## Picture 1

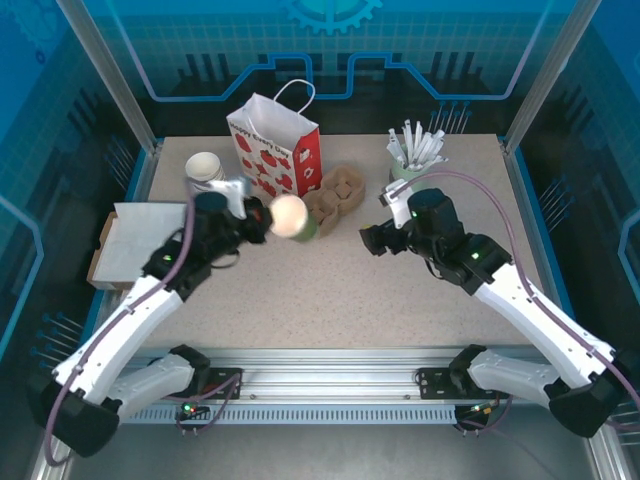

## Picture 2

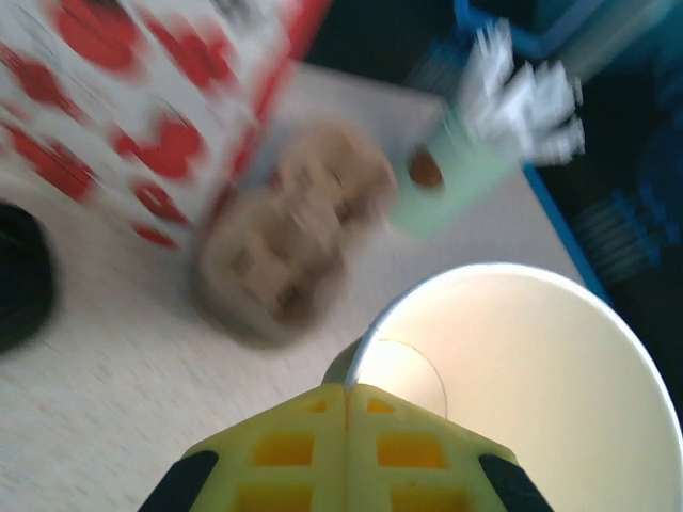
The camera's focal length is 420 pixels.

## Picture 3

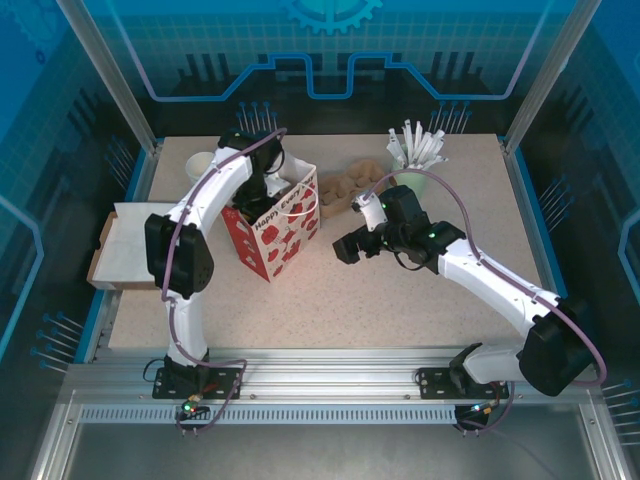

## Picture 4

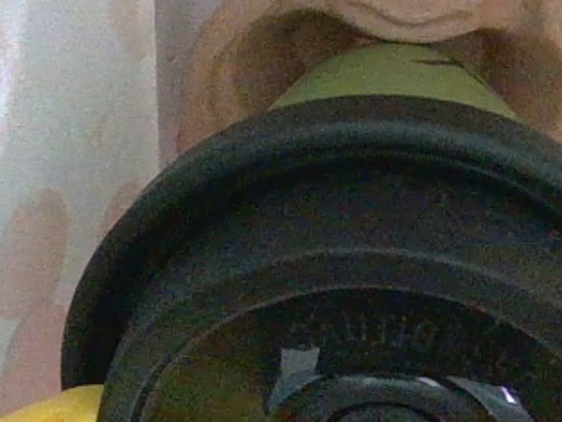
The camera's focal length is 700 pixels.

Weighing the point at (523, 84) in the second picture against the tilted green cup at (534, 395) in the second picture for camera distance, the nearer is the tilted green cup at (534, 395) in the second picture.
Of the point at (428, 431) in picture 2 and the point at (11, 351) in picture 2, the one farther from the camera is the point at (11, 351) in picture 2.
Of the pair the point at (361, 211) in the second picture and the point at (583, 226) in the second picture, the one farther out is the point at (583, 226) in the second picture.
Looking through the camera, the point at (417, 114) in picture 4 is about 8.1 centimeters away.
